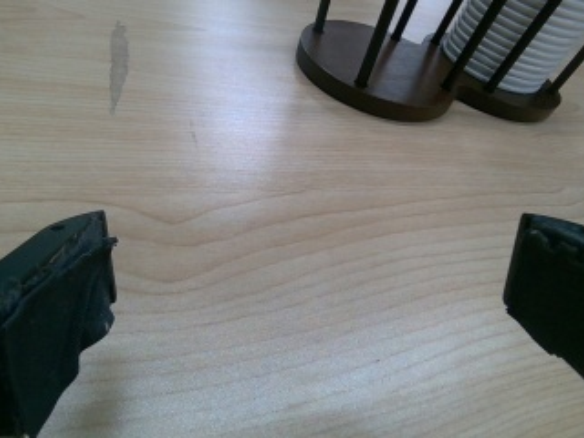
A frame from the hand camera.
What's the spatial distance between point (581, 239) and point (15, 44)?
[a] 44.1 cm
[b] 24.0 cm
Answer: b
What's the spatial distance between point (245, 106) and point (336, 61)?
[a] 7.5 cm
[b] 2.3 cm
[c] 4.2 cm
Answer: a
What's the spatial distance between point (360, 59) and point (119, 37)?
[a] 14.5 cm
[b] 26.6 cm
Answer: a
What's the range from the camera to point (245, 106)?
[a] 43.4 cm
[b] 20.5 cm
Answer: b
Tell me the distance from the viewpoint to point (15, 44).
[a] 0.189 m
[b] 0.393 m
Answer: a
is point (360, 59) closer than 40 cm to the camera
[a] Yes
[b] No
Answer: a
